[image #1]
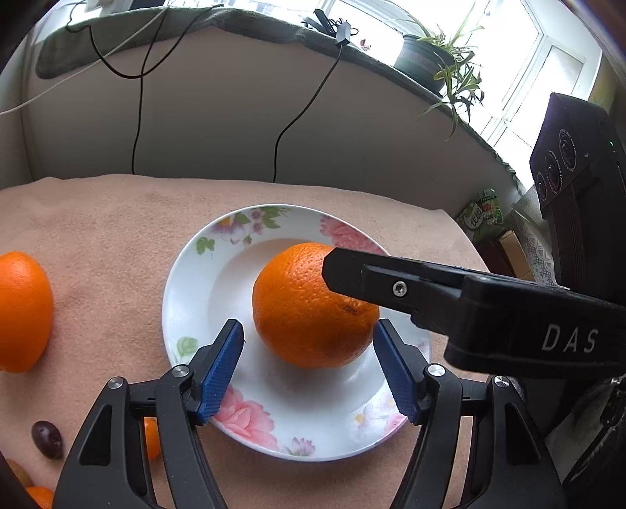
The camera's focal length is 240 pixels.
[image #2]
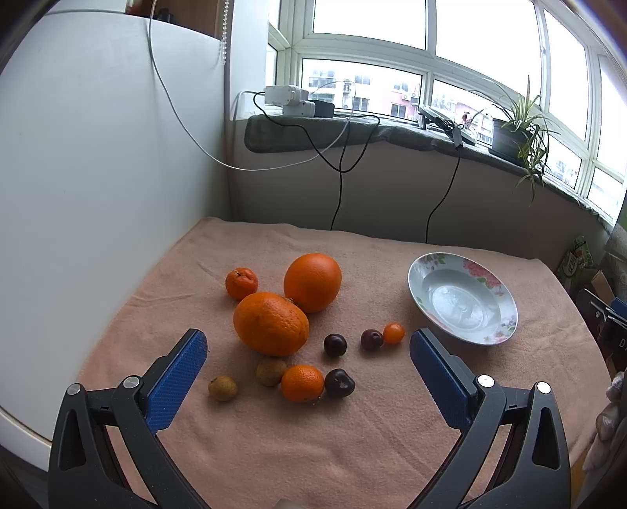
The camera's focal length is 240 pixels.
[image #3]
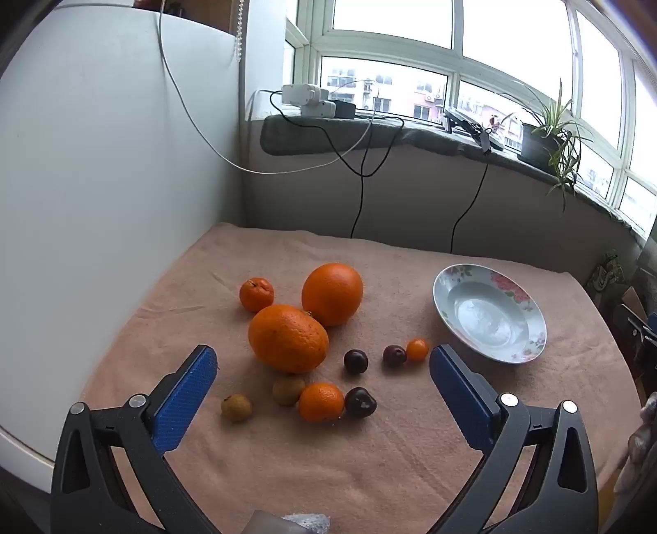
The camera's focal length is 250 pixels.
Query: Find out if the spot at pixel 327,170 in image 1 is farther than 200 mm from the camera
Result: Yes
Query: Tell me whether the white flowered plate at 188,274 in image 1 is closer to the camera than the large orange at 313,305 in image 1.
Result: No
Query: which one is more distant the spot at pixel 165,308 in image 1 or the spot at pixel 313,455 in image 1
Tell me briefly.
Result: The spot at pixel 165,308 in image 1 is the farther one.
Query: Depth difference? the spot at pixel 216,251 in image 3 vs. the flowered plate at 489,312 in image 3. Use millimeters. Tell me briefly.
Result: 87 mm, approximately.
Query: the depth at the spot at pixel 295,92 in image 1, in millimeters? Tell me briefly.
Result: The camera is 297 mm from the spot at pixel 295,92 in image 1.
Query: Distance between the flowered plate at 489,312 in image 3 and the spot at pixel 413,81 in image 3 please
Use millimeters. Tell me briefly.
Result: Around 1219 mm, point to point.
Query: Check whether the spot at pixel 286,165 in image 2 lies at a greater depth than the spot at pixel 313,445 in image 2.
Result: Yes
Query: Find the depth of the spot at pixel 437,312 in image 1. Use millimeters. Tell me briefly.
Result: Estimated at 57 mm.
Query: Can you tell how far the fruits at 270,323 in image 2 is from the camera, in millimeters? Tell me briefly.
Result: 198 mm from the camera.
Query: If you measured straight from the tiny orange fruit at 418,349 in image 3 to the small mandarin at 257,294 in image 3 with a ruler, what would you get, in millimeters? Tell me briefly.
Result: My estimate is 186 mm.
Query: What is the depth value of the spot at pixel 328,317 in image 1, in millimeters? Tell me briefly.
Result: It's about 106 mm away.
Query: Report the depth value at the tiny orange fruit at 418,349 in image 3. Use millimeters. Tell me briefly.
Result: 238 mm or so.
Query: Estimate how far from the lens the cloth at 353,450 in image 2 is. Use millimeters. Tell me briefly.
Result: Somewhere near 153 mm.
